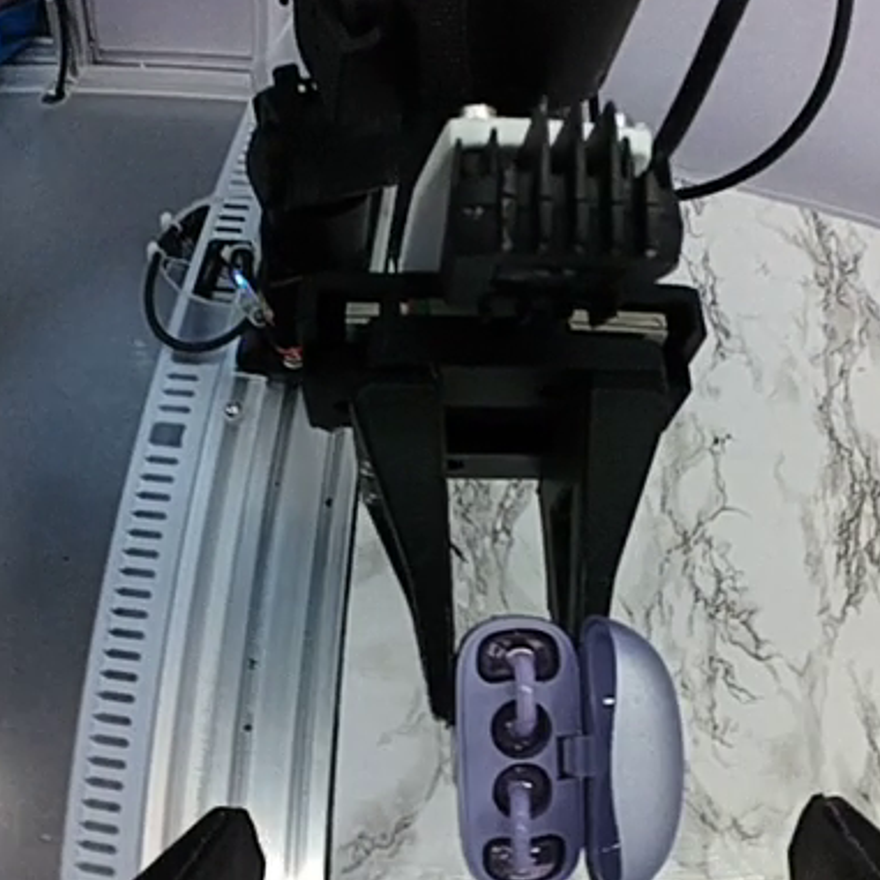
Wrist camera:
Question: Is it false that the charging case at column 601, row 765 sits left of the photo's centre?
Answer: yes

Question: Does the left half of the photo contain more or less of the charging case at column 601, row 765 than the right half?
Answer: less

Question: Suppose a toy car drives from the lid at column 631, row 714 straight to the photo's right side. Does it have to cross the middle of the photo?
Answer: no

